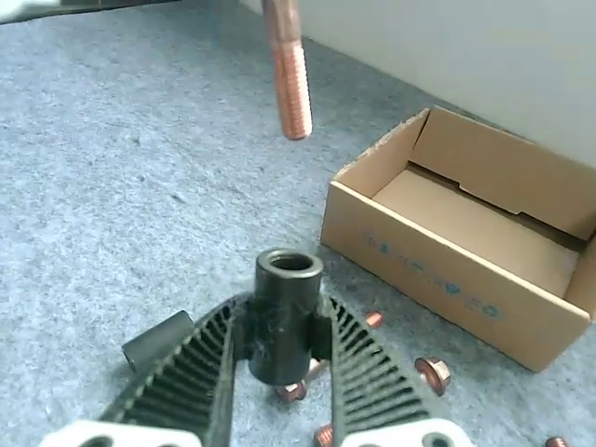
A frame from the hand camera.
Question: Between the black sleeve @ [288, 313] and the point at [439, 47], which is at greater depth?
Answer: The point at [439, 47]

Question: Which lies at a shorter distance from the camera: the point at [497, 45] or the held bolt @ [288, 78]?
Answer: The held bolt @ [288, 78]

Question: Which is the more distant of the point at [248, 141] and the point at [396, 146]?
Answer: The point at [248, 141]

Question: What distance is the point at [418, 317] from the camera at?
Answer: Around 25.2 centimetres

